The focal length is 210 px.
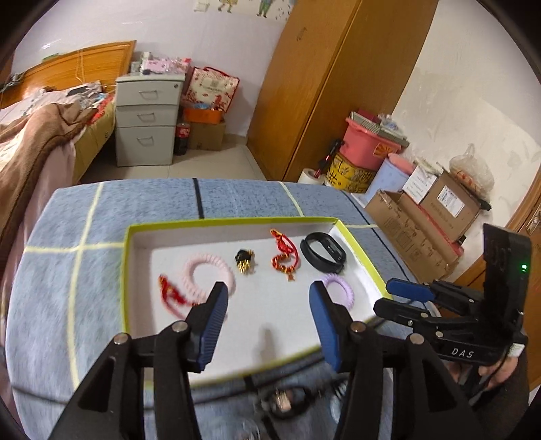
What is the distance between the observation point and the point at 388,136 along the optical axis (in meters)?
0.844

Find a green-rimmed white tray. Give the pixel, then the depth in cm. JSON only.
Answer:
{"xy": [233, 222], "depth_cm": 23.1}

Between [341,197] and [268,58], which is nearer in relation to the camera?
[341,197]

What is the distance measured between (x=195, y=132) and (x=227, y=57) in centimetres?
65.8

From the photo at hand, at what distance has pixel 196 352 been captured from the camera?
2.58 inches

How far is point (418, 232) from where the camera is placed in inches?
22.86

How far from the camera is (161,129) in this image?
100.2 cm

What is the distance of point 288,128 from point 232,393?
1187 millimetres

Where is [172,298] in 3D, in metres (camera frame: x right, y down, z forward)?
(-0.089, 0.061, 0.172)

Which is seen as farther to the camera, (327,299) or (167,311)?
(167,311)

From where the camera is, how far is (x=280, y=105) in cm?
112.9

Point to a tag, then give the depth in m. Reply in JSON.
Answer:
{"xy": [284, 401], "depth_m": 0.126}

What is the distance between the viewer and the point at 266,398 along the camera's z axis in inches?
5.02

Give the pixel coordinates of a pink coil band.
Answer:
(208, 272)

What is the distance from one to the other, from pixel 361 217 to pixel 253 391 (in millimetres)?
366

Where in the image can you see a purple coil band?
(336, 285)

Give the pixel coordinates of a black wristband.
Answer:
(323, 252)

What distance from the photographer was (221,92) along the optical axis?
1209mm

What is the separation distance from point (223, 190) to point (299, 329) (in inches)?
8.84

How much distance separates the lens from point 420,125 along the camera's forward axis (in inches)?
32.25

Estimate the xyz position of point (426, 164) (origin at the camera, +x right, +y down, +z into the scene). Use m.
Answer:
(0.719, -0.310, 0.699)

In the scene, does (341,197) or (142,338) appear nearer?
(142,338)
